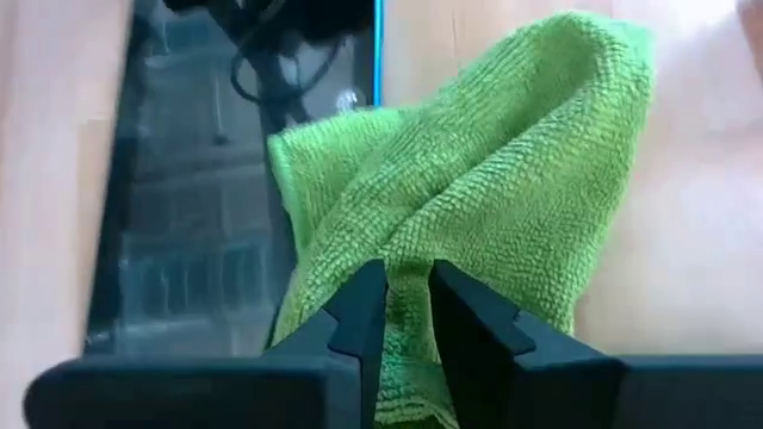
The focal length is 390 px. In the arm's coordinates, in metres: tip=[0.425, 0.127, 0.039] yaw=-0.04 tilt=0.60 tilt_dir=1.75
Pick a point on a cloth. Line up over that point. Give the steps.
Cloth: at (478, 179)
Where the gripper would land: (417, 278)
Error right in the picture ≈ 0.017 m
Error up in the picture ≈ 0.025 m
Picture right, in the arm's axes = (cos(yaw), sin(yaw)) = (cos(-0.04), sin(-0.04)) = (0.999, -0.040)
Picture up, in the arm's axes = (-sin(yaw), cos(yaw)) = (0.040, 0.999)
Move = error right * picture right + error up * picture up = 0.017 * (0.999, -0.040) + 0.025 * (0.040, 0.999) = (0.018, 0.024) m
Goal = tip + move = (0.425, 0.127) + (0.018, 0.024) = (0.443, 0.151) m
Distance to move = sqrt(0.018^2 + 0.024^2) = 0.030 m
Already lined up (within 0.02 m)? 0.030 >= 0.02, so no
